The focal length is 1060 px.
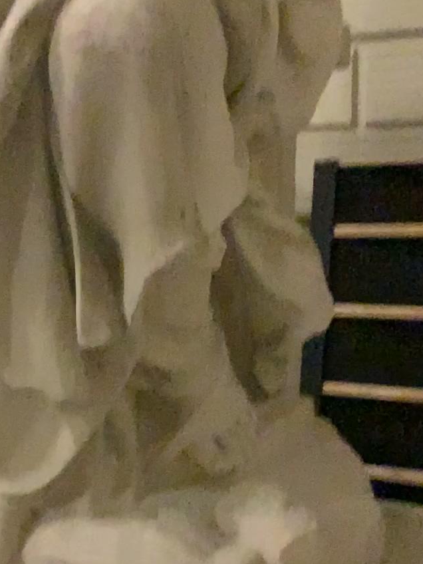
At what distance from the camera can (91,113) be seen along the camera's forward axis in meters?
1.75

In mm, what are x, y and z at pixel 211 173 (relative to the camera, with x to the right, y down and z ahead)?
(-1, -189, 1881)

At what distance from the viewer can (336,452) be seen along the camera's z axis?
2725mm

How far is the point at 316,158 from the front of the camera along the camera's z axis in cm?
354

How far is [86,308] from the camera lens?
184 centimetres

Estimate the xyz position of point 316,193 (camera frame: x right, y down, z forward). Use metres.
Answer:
(0.34, -0.28, 3.48)

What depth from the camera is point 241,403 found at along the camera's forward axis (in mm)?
2391

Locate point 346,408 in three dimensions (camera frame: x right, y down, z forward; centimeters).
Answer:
(42, 40, 333)

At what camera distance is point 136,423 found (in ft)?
7.84

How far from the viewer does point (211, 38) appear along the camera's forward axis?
192 cm

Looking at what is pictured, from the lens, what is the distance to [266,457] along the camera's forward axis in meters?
2.27

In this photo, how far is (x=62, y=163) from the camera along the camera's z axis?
1806 millimetres
